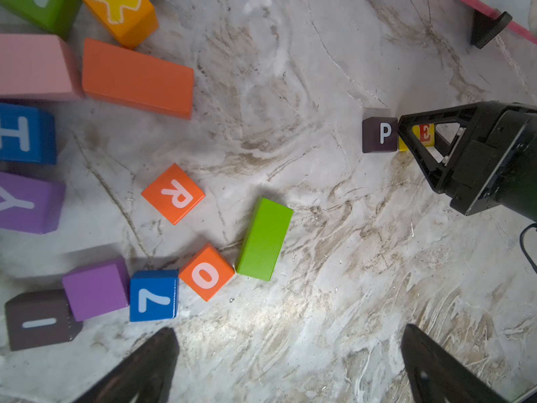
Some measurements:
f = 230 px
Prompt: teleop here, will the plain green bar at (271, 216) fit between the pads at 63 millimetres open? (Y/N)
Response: Y

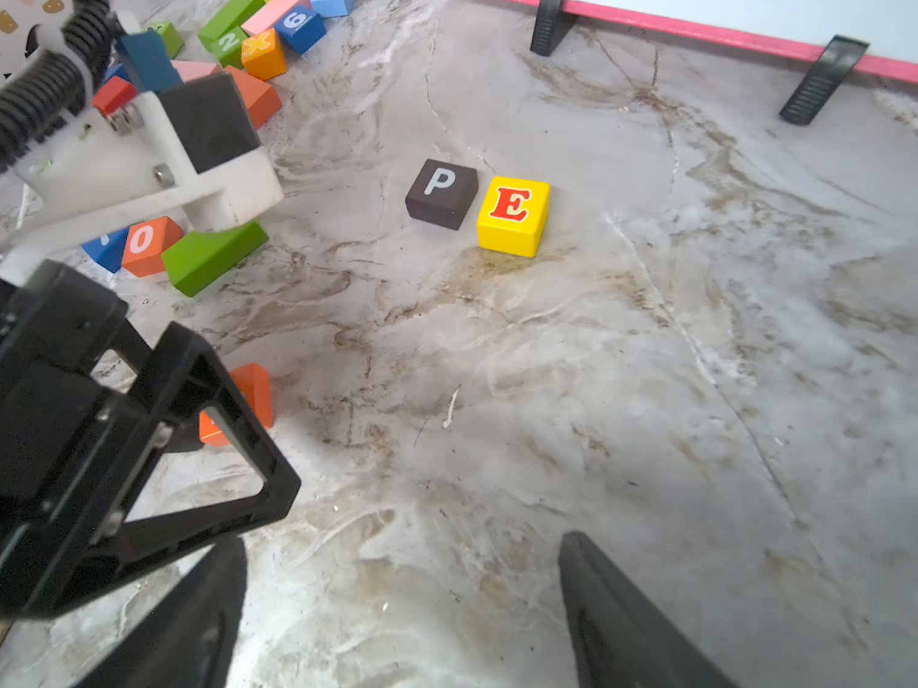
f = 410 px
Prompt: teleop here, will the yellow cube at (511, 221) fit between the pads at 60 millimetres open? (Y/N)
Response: Y

